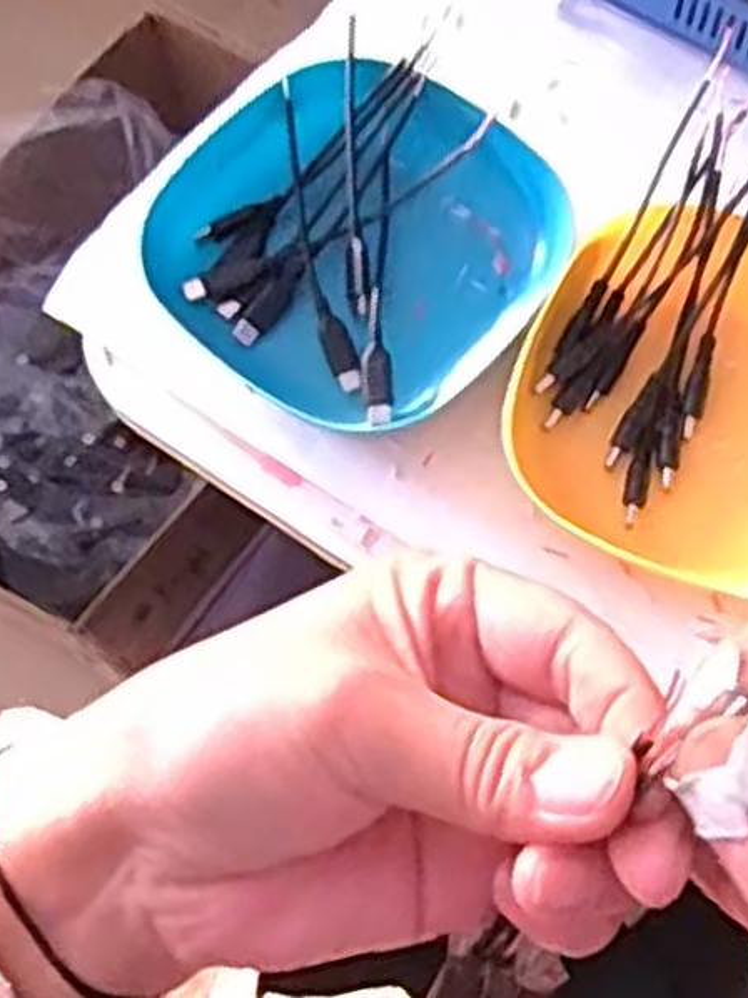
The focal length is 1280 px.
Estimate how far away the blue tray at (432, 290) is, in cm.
48.0
